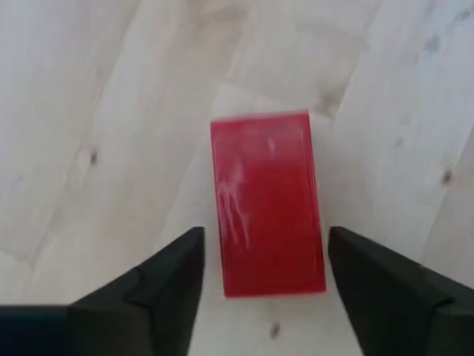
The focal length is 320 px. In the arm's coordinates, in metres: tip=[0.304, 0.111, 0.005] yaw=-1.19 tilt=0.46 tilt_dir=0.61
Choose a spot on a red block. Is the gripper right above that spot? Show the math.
Red block: pixel (268, 202)
Where the gripper would land: (264, 237)
Gap right in the picture ≈ 0.001 m
Gap up in the picture ≈ 0.011 m
Picture right, in the arm's axes = (cos(yaw), sin(yaw)) = (cos(-1.19), sin(-1.19)) = (0.372, -0.928)
Picture up, in the arm's axes = (-sin(yaw), cos(yaw)) = (0.928, 0.372)
Move = gap right × picture right + gap up × picture up = 0.001 × (0.372, -0.928) + 0.011 × (0.928, 0.372) = (0.011, 0.003) m
Goal = tip + move = (0.304, 0.111) + (0.011, 0.003) = (0.315, 0.114) m
Distance to move = √(0.011² + 0.003²) = 0.011 m
Lined up (within 0.02 m)? 0.011 < 0.02, so yes
